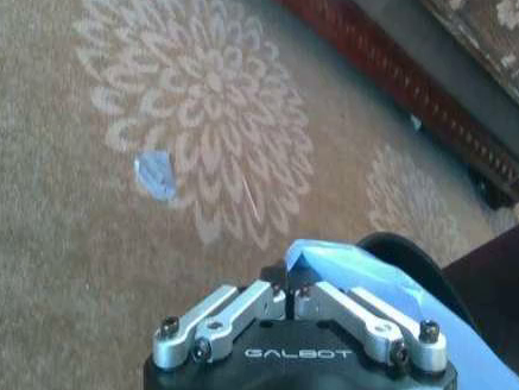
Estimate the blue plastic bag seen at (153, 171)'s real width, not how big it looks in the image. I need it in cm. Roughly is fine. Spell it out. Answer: five centimetres
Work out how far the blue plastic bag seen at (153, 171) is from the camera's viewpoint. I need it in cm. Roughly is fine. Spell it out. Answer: fifty centimetres
